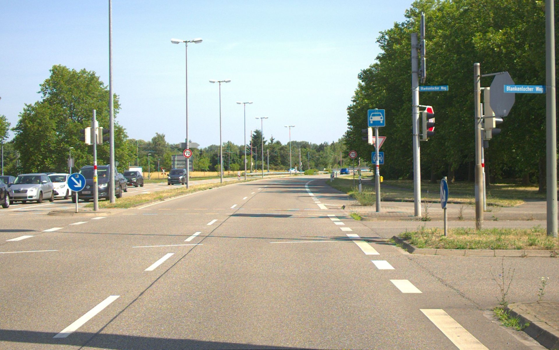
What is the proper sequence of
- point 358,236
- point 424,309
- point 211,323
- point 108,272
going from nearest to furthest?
1. point 211,323
2. point 424,309
3. point 108,272
4. point 358,236

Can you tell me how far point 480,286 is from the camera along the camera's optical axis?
523 inches

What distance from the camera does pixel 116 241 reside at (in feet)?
68.8

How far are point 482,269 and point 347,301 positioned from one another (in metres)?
4.30

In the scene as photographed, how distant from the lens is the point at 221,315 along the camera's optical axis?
10.5 meters

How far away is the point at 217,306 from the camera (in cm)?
1123

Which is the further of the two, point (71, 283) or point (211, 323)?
point (71, 283)

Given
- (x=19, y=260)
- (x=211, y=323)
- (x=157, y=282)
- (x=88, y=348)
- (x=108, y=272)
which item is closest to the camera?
(x=88, y=348)

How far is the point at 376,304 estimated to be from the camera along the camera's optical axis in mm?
11510

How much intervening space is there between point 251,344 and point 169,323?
52.3 inches

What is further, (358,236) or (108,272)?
(358,236)

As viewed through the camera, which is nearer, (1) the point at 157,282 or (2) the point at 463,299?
(2) the point at 463,299

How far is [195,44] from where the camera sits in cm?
6855

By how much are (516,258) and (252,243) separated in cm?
567

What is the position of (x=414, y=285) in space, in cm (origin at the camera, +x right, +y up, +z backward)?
(184, -152, -1335)

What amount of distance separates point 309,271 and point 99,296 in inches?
157

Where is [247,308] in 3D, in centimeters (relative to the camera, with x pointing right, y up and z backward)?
(-33, -150, -1105)

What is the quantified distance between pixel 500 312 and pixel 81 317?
451 centimetres

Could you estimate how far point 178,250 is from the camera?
18.7m

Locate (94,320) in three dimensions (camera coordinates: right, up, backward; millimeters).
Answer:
(-1859, -1497, -10106)

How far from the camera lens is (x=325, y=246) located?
64.7ft

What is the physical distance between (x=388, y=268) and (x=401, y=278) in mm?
1400

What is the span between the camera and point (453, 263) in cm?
1651
